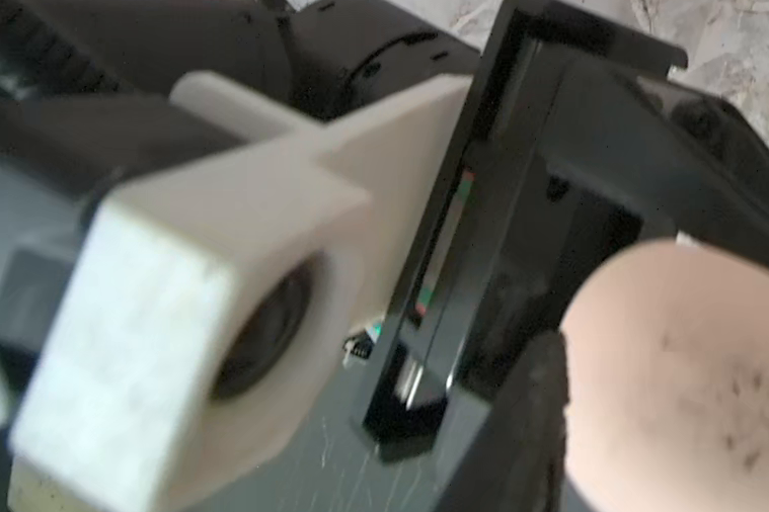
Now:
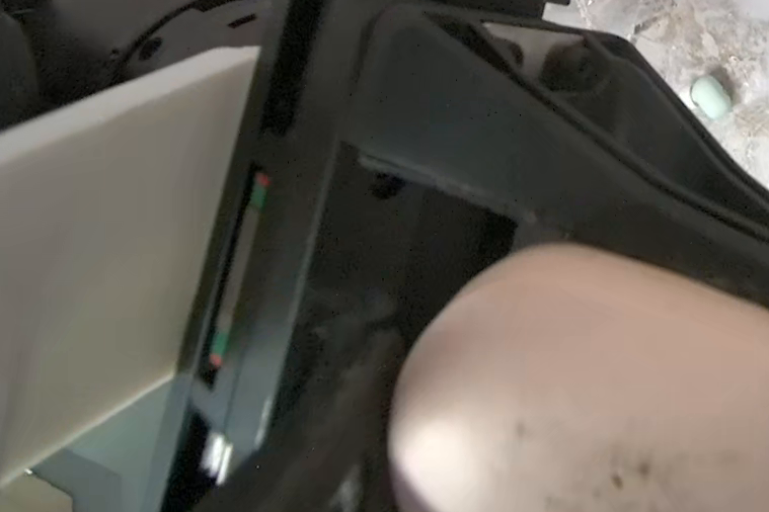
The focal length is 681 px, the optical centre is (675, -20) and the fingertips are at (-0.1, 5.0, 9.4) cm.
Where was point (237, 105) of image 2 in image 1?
[453, 119]
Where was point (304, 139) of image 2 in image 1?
[505, 148]
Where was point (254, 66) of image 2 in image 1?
[468, 91]
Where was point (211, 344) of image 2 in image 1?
[417, 296]
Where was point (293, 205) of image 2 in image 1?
[492, 196]
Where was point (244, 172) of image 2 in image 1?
[453, 169]
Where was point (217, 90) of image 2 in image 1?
[447, 105]
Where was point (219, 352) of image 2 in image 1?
[424, 302]
